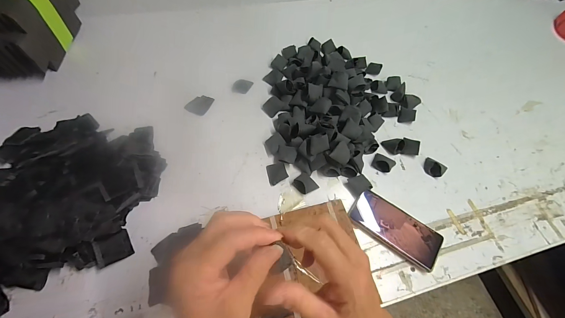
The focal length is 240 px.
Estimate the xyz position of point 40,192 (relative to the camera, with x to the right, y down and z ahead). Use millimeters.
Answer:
(-364, 50, 366)

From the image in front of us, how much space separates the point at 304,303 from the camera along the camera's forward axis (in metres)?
0.185

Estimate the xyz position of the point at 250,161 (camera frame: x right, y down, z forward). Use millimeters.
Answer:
(-65, 6, 503)

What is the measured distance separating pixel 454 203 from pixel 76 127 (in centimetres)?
77.1

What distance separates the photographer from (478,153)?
1.806ft

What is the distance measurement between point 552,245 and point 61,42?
114.2 centimetres

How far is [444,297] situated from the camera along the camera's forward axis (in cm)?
107.8

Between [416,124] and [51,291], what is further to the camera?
[416,124]

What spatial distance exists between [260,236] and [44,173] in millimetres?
408

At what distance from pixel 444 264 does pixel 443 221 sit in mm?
82

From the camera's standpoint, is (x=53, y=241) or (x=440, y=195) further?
(x=440, y=195)

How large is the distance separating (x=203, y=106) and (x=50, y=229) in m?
0.340

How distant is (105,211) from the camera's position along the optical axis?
0.389m

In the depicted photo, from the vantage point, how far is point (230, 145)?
518 mm

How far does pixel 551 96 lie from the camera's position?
2.141 feet

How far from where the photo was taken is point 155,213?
438 millimetres

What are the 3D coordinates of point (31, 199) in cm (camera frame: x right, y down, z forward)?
(-36.6, 5.8, 35.4)

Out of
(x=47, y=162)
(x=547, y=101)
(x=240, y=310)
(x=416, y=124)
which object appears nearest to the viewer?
(x=240, y=310)

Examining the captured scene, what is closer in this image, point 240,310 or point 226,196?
point 240,310

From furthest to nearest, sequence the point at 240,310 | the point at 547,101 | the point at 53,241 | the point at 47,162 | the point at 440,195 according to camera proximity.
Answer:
the point at 547,101, the point at 440,195, the point at 47,162, the point at 53,241, the point at 240,310

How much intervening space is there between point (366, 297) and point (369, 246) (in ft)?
0.891

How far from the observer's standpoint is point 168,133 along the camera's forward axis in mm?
514

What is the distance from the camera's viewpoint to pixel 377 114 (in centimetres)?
57.8
